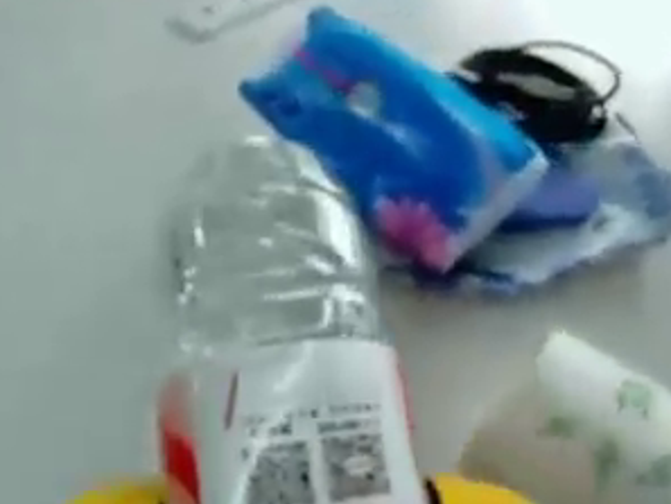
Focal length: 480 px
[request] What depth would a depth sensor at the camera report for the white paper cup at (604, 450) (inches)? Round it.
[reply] Approximately 5in
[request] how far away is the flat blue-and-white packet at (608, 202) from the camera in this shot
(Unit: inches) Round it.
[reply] Approximately 9in
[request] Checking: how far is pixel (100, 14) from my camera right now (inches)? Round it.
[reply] Approximately 15in
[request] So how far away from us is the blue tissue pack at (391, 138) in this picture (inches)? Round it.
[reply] Approximately 8in
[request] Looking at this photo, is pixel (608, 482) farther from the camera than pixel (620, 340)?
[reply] No
